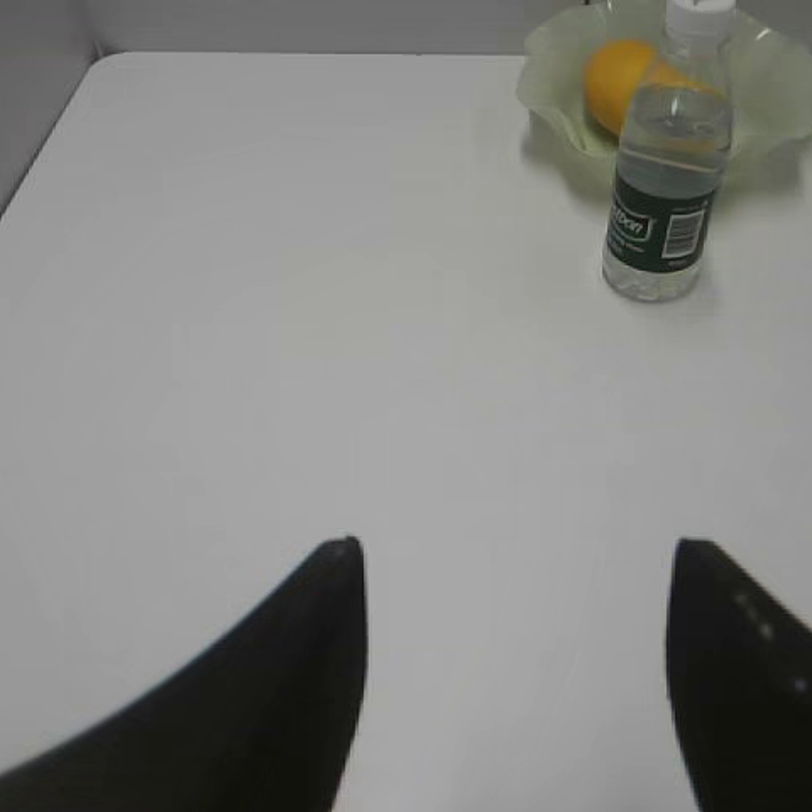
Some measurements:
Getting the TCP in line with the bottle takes 8.6 centimetres to the right and 4.7 centimetres up.
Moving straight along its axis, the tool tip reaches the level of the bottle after 33.6 centimetres.
